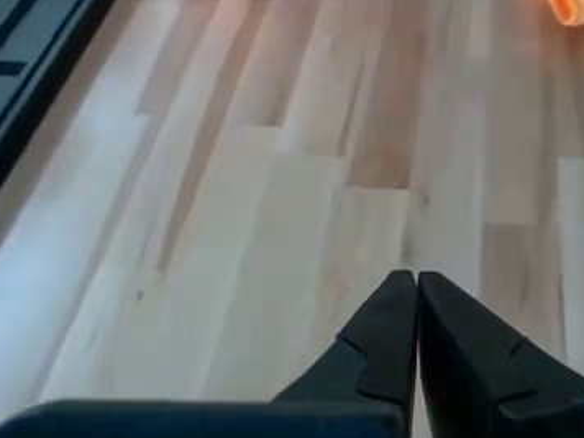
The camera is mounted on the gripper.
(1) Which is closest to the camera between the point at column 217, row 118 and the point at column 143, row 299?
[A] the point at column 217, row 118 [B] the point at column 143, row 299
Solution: B
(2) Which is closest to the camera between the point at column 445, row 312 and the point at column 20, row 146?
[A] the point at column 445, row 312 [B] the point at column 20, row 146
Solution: A
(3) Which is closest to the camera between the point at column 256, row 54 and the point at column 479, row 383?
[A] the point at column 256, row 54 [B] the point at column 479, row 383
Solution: B
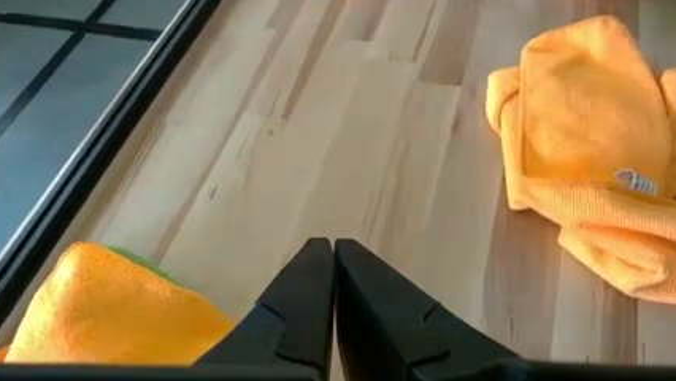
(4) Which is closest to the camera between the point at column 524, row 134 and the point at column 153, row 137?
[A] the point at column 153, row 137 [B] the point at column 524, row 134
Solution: B
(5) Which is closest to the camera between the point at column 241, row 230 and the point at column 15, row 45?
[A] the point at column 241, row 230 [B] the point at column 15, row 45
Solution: A
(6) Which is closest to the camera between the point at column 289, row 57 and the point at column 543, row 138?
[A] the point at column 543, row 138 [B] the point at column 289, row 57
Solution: A
